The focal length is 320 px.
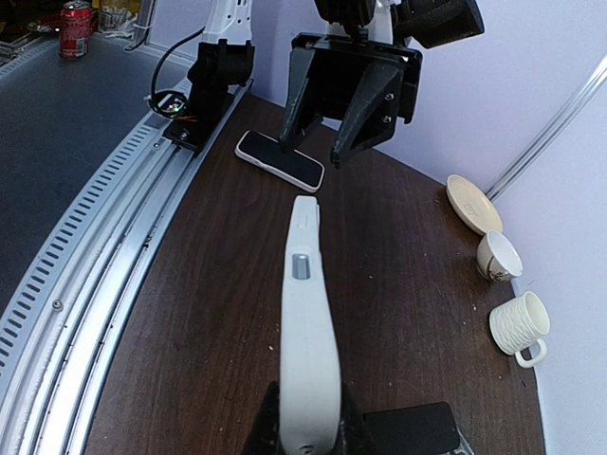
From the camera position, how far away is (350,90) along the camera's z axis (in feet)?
0.756

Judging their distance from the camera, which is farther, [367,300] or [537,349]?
[537,349]

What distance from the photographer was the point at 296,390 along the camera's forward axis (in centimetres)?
6.1

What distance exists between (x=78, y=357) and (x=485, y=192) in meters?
0.993

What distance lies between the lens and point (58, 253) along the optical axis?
0.280 meters

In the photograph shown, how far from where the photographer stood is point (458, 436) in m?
0.325

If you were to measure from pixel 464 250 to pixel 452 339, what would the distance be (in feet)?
0.780

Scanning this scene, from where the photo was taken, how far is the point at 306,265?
0.097 meters

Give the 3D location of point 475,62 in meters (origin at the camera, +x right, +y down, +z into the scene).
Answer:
(0.373, -0.363, 0.586)

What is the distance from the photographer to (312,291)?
0.083 metres

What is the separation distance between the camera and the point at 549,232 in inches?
24.25

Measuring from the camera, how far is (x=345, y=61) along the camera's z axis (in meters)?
0.209

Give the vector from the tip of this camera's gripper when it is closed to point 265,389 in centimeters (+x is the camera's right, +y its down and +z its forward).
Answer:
(-4.6, 11.5, 20.9)

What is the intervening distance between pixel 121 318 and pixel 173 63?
22.22 inches

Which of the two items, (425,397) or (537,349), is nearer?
(425,397)

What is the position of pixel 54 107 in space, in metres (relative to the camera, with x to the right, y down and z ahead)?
(-0.415, -0.192, 0.388)

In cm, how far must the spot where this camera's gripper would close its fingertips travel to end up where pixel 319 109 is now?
20.8

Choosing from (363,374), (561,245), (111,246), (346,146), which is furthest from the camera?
(561,245)

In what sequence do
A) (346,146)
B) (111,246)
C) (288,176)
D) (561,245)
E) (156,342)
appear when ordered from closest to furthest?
(346,146) < (156,342) < (111,246) < (288,176) < (561,245)

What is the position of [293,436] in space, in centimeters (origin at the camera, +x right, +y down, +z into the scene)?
(-0.3, 4.7, 6.1)

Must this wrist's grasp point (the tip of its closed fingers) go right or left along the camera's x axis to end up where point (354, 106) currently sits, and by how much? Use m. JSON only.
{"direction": "right", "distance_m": 0.027}

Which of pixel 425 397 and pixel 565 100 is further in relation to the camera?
pixel 565 100

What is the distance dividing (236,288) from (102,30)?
0.726 meters

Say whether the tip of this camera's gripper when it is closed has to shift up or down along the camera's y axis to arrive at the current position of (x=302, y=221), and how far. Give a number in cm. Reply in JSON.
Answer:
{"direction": "up", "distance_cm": 5.6}

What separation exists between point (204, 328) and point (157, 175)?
0.222 meters

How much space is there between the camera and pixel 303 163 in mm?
548

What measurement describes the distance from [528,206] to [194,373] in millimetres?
828
